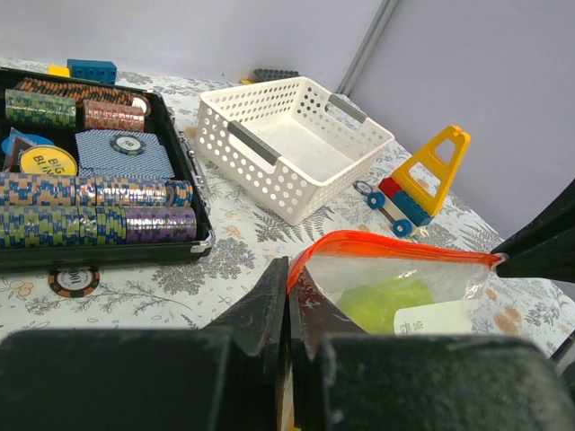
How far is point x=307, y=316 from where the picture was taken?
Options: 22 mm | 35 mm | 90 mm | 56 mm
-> 90 mm
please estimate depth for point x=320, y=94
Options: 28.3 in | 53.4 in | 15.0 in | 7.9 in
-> 28.3 in
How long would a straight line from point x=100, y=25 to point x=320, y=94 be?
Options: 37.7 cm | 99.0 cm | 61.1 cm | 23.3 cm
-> 37.7 cm
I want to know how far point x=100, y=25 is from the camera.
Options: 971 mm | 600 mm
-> 600 mm
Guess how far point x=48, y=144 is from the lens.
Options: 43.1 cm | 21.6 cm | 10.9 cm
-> 43.1 cm
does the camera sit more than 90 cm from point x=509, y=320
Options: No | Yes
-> No
